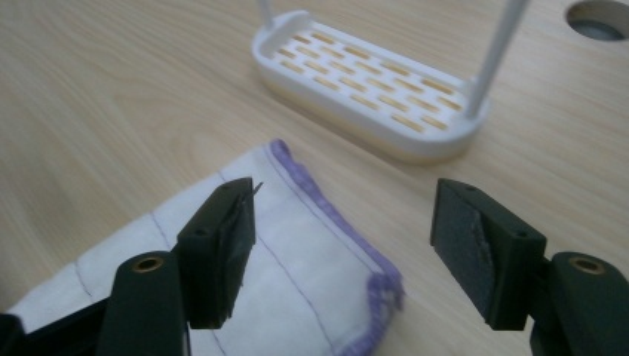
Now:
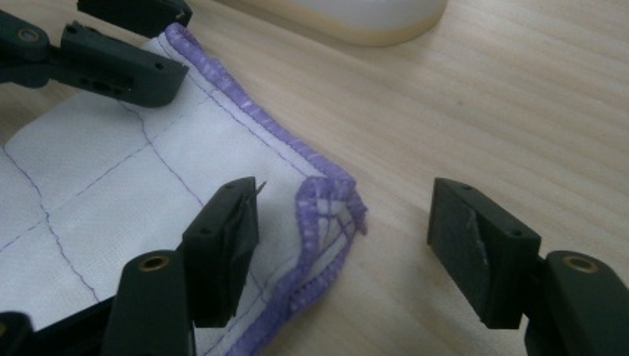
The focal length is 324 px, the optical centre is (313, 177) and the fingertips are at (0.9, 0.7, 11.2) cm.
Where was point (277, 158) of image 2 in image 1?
[345, 249]
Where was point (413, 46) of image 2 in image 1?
[446, 168]
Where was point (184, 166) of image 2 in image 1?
[277, 247]
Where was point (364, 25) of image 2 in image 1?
[411, 152]
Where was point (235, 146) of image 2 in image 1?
[314, 235]
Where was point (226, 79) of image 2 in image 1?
[309, 183]
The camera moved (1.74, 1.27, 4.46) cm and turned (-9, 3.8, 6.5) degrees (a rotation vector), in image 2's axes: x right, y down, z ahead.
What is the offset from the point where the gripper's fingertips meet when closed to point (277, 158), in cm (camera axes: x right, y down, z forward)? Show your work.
Match in image 1: (345, 249)
Lens distortion: small
With the camera's turn undone = (345, 249) rotated by (9, -3.8, -6.5) degrees = (328, 194)
Parallax in x = 328 − 277 = 51 px
Pixels from centre = 328 − 313 = 15 px
Depth = (focal length × move right − pixels from centre × move ahead) / parallax = (324 × 1.74 − 15 × 4.46) / 51 = (563.76 − 66.9) / 51 = 496.86 / 51 = 9.7 cm
Right of the camera = (x − centre x) × depth / focal length = (277 − 313) × 9.7 / 324 = -1.1 cm
Down from the camera = (y − centre y) × depth / focal length = (158 − 177) × 9.7 / 324 = -0.6 cm
Offset = (right, down, depth) − fingertips = (-1.1, -0.6, 9.7) − (0.9, 0.7, 11.2) = (-2.0, -1.3, -1.5) cm
Between the fingers? maybe
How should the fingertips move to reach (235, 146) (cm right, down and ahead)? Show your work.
Match in image 1: (314, 235)
Lens distortion: small
With the camera's turn undone = (314, 235) rotated by (9, -3.8, -6.5) degrees = (296, 184)
Parallax in x = 296 − 235 = 61 px
Pixels from centre = 296 − 313 = -17 px
Depth = (focal length × move right − pixels from centre × move ahead) / parallax = (324 × 1.74 − (-17) × 4.46) / 61 = (563.76 − (-75.82)) / 61 = 639.58 / 61 = 10.5 cm
Right of the camera = (x − centre x) × depth / focal length = (235 − 313) × 10.5 / 324 = -2.5 cm
Down from the camera = (y − centre y) × depth / focal length = (146 − 177) × 10.5 / 324 = -1.0 cm
Offset = (right, down, depth) − fingertips = (-2.5, -1.0, 10.5) − (0.9, 0.7, 11.2) = (-3.4, -1.7, -0.7) cm
Between the fingers? no
